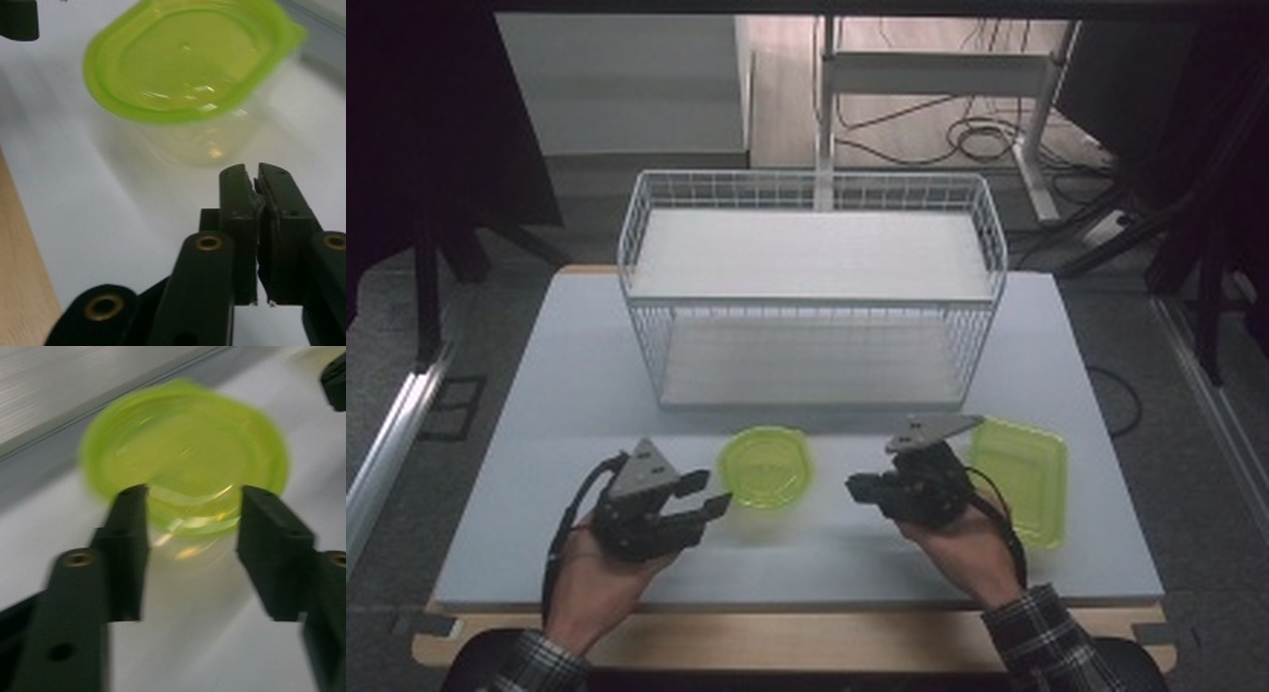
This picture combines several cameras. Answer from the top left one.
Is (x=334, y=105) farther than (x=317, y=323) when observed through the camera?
Yes

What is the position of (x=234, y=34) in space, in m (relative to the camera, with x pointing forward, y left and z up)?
(0.182, -0.036, 0.080)

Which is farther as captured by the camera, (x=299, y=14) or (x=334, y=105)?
(x=299, y=14)

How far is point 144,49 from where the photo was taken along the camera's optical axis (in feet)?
0.624

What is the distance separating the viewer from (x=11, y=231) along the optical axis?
0.214 meters

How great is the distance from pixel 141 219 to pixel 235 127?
8.2 centimetres

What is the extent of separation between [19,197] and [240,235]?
188 mm

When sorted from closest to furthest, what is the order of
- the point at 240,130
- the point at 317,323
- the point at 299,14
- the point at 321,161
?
1. the point at 317,323
2. the point at 321,161
3. the point at 240,130
4. the point at 299,14

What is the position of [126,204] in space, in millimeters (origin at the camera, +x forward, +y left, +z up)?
(199, 27, -19)

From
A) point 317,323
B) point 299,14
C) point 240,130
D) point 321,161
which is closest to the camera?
point 317,323

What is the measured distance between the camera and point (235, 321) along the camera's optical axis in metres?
0.147

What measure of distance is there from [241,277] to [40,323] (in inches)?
5.63

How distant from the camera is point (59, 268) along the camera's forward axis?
19.1 centimetres

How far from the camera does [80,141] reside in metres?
0.236

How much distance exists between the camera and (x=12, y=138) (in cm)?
25.6

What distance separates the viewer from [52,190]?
0.221 metres

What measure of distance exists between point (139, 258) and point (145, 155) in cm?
6.7

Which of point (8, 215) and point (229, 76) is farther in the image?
point (8, 215)

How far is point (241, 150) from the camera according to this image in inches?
7.63

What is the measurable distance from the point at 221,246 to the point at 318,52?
20.2 cm

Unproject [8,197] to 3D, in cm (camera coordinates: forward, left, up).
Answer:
(22.9, 10.6, -1.6)

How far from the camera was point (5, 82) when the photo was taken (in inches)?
11.59

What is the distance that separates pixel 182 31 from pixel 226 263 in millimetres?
163
